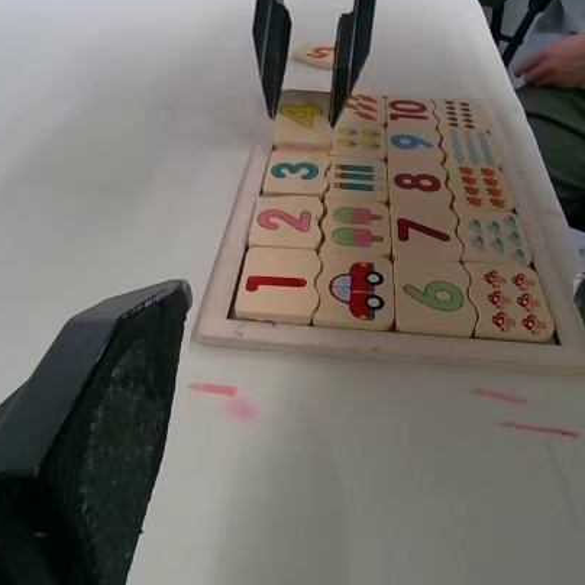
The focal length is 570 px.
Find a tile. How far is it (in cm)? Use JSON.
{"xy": [277, 291], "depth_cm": 20.5}
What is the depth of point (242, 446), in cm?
16.1
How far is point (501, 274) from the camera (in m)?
0.22
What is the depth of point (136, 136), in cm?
28.7
